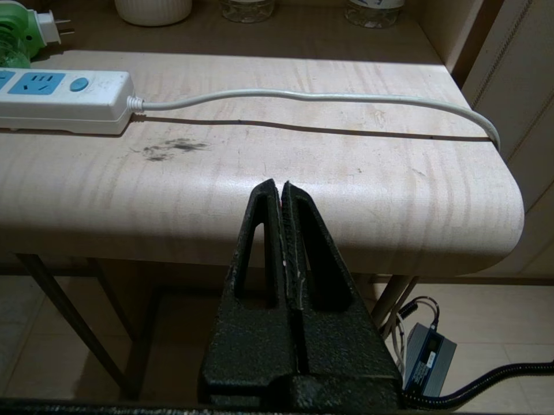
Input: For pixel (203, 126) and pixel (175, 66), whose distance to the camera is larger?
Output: pixel (175, 66)
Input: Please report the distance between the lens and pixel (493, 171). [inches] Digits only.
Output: 11.3
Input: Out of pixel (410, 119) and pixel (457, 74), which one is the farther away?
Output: pixel (457, 74)
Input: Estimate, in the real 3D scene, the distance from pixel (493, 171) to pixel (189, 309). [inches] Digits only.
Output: 39.3
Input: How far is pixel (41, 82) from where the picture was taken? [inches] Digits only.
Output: 11.3
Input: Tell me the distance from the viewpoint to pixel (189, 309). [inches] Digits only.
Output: 44.3
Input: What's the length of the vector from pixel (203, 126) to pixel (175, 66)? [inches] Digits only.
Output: 4.1
